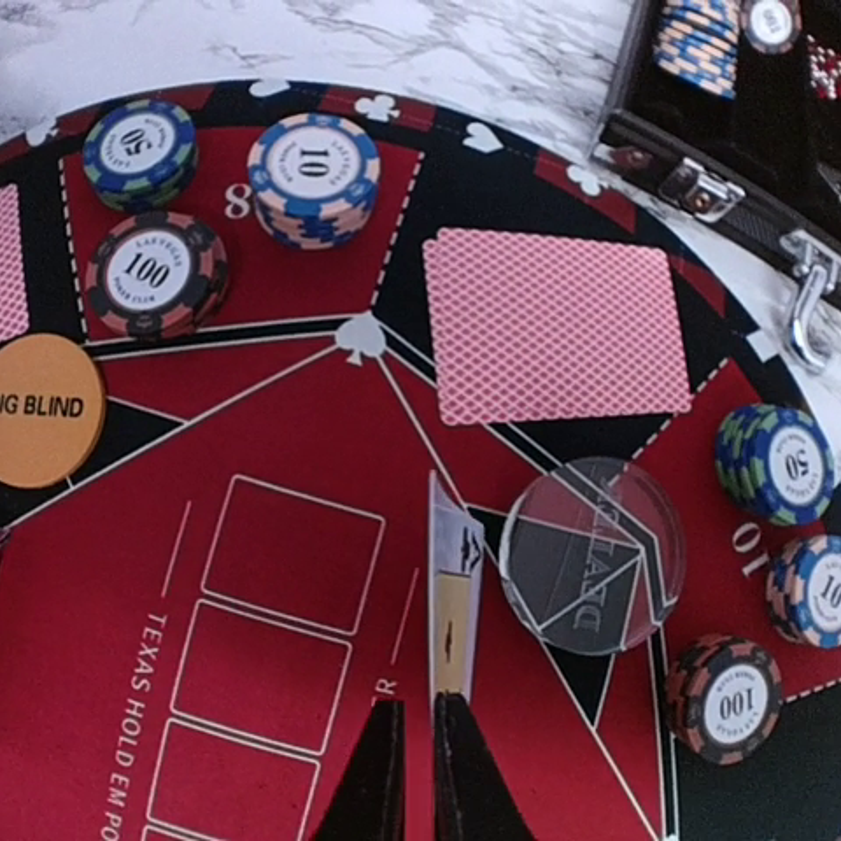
On the horizontal interval spanning the centers of the metal clasp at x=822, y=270 and the orange disc, which end, right or left, is the orange disc at? -> left
If I want to set a napkin beside the orange disc on the side away from the metal clasp, which side of the orange disc is that in the image, left or right? -> left
